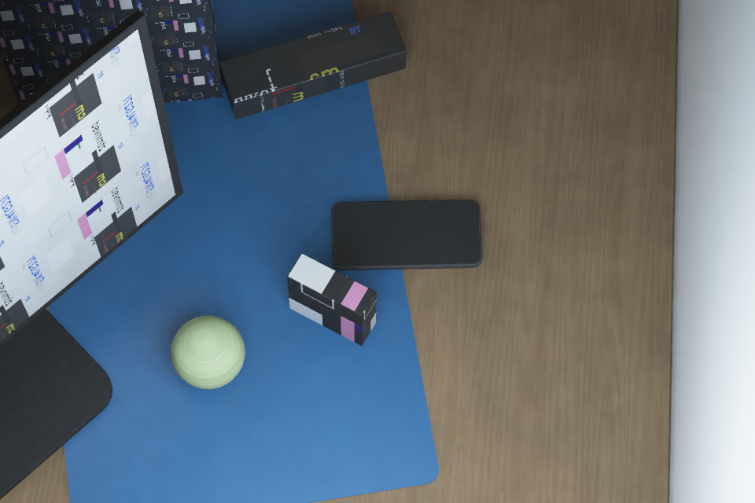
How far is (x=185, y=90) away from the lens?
177.8 centimetres

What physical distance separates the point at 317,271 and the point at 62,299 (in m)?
0.25

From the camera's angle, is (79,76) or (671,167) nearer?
(79,76)

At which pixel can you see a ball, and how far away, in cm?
(208,352), 163.2 cm

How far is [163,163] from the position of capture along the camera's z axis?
5.218ft

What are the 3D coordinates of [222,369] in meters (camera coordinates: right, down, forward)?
(-0.138, 0.105, 1.639)

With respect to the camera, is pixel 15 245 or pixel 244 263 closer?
pixel 15 245

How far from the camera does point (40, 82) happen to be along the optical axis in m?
1.73

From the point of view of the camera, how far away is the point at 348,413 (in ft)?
5.51

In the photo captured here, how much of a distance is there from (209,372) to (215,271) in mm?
130

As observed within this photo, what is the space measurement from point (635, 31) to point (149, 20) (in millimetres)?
498

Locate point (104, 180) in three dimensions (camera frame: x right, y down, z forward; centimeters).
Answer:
(-22.6, -5.9, 152.7)

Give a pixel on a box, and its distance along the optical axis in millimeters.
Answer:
[332,299], 1634 millimeters

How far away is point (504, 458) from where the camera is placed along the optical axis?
5.468ft

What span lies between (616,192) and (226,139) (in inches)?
14.92

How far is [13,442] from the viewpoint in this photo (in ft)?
5.43

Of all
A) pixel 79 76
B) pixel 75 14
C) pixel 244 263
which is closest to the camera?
pixel 79 76

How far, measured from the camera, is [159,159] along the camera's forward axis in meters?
1.58

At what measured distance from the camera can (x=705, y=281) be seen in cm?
155.8
